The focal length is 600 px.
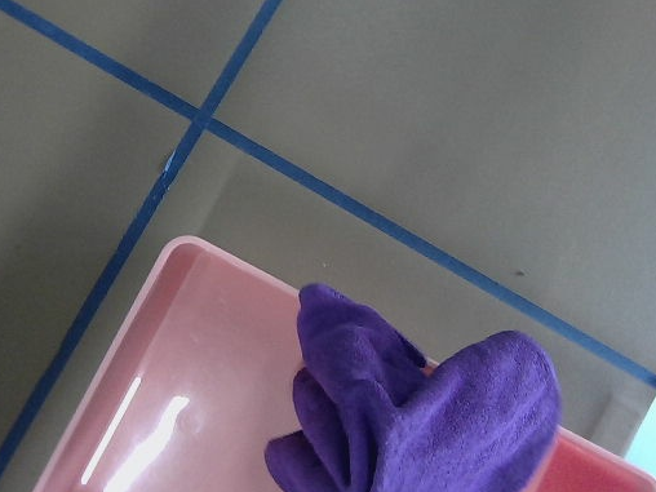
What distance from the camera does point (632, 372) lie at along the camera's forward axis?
0.457 metres

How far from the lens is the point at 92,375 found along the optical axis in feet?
1.360

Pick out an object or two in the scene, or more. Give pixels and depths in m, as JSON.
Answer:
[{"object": "pink tray", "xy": [180, 408], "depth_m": 0.416}, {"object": "purple cloth", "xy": [419, 426], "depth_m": 0.232}]

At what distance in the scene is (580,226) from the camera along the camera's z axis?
1.476 ft

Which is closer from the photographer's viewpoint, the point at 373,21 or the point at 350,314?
the point at 350,314

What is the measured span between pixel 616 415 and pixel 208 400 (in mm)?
305

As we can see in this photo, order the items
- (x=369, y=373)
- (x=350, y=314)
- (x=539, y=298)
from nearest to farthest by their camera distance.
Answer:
(x=369, y=373), (x=350, y=314), (x=539, y=298)

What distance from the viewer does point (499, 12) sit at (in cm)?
43.9

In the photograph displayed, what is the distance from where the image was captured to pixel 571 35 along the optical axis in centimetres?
44.6

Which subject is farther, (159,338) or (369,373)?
(159,338)

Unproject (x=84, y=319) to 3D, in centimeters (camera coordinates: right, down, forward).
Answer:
(-16.6, 5.0, 41.2)

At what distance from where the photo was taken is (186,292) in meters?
0.409

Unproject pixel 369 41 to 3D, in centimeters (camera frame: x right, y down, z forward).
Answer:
(3.0, -14.8, 42.9)

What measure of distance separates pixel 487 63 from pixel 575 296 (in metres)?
0.187

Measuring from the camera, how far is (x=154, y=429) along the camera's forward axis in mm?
414

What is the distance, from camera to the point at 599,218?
17.77 inches

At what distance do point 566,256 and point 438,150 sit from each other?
126 mm

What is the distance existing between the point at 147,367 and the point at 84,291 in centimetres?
6.8
